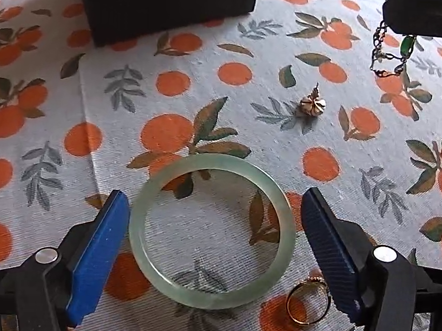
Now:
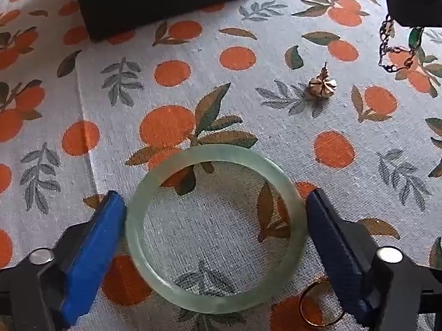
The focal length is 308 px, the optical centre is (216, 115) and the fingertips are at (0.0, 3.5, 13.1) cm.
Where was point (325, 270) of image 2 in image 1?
[312, 272]
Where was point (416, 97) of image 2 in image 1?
[398, 120]
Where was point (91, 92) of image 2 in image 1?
[94, 95]
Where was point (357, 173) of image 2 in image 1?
[341, 187]
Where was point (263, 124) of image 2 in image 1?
[257, 137]
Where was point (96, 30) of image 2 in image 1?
[101, 36]
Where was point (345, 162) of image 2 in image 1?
[330, 176]
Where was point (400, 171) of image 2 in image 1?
[380, 187]
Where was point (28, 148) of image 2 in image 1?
[30, 145]
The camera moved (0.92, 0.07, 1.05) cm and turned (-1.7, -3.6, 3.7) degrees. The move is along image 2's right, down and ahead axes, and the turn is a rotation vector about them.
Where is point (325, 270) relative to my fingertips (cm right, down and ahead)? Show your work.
In image 1: (312, 272)
Lens distortion: significant, but it mostly cancels in the depth
With the camera's turn undone = (312, 272) rotated by (1.7, 3.6, -3.7) degrees = (342, 257)
Shift in x = 342 - 325 = 17 px
Pixels from centre = 342 - 216 = 126 px
Depth = (focal length * move right - pixels from centre * move ahead) / shift = (308 * 0.92 - 126 * 1.05) / 17 = (283.36 - 132.3) / 17 = 151.06 / 17 = 8.9 cm
Right of the camera: about 3.7 cm
Down from the camera: about 5.2 cm
From the fingertips = (right, down, depth) - fingertips = (3.7, 5.2, 8.9) - (0.0, 3.5, 13.1) = (3.7, 1.7, -4.2) cm
Between the fingers? maybe
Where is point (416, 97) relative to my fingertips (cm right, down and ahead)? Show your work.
In image 1: (398, 120)
Lens distortion: too large to triangulate
Estimated depth: about 16.2 cm
Right of the camera: about 12.4 cm
Down from the camera: about -1.1 cm
From the fingertips = (right, down, depth) - fingertips = (12.4, -1.1, 16.2) - (0.0, 3.5, 13.1) = (12.4, -4.6, 3.1) cm
Between the fingers? no
